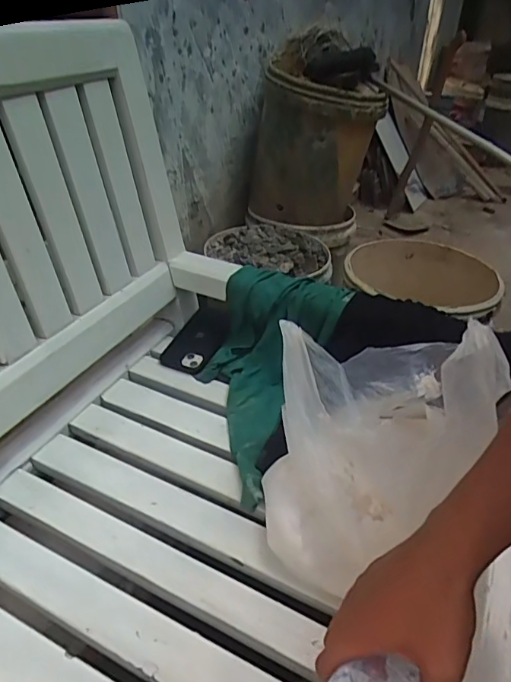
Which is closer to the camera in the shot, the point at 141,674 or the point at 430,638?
the point at 430,638

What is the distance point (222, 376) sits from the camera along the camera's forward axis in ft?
2.516

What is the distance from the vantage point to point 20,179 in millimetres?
579

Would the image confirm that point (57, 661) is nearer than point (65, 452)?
Yes

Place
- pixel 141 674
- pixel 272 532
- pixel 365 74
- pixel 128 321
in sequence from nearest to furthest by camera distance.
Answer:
pixel 141 674 < pixel 272 532 < pixel 128 321 < pixel 365 74

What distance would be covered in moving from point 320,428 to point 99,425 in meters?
0.335

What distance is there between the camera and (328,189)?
1.329 metres

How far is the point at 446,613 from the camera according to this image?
330 millimetres

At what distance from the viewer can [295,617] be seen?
48.6 cm

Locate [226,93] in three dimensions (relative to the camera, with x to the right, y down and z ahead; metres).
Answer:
(-0.072, -0.626, 1.251)

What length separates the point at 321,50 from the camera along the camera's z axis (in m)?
1.308

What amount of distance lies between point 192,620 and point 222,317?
0.441m

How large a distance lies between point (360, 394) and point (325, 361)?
2.70 inches

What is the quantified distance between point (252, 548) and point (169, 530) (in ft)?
0.324

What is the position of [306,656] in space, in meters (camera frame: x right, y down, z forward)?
(0.047, 0.294, 0.460)

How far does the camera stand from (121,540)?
0.551 m

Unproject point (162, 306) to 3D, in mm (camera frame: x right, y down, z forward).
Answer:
(-154, -57, 819)

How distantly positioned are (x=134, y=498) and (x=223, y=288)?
34.7cm

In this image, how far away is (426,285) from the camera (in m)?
1.220

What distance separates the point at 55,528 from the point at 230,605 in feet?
0.720

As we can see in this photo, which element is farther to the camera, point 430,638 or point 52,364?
point 52,364

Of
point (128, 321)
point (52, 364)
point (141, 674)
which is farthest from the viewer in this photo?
point (128, 321)

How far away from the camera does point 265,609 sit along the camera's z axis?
493mm
